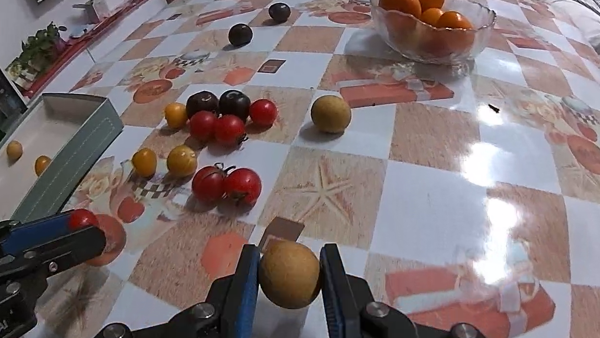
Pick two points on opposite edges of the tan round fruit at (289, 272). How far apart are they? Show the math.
True size ≈ 2.6 cm
Edges: (289, 240), (289, 309)
Size in the image = 309 − 240 = 69 px
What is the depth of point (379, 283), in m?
0.138
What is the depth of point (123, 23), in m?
1.681
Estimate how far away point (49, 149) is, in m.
0.264
